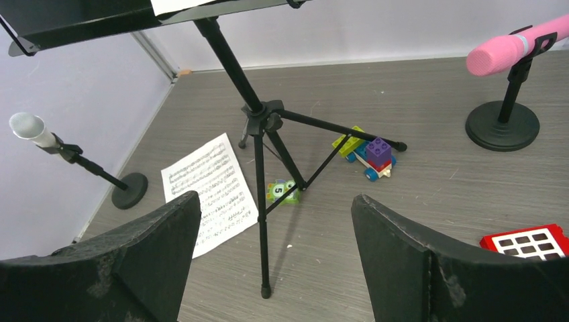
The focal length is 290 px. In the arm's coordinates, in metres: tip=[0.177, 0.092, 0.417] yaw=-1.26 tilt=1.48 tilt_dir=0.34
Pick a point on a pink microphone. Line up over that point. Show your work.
Pink microphone: pixel (510, 49)
Where the gripper would land: (362, 311)
Offset right in the image ≈ 0.242 m
Offset up in the image ≈ 0.243 m
Image right, in the arm's axes = (cos(yaw), sin(yaw)) = (cos(-1.26), sin(-1.26)) = (0.306, -0.952)
Image up, in the arm's axes = (-sin(yaw), cos(yaw)) = (0.952, 0.306)
Move = offset right × image right + offset up × image up = 0.242 × (0.306, -0.952) + 0.243 × (0.952, 0.306) = (0.305, -0.156) m
Goal = tip + move = (0.177, 0.092) + (0.305, -0.156) = (0.482, -0.064) m
Distance to move = √(0.305² + (-0.156)²) = 0.343 m
Lined up to begin with (within 0.02 m)? 0.343 ≥ 0.02, so no
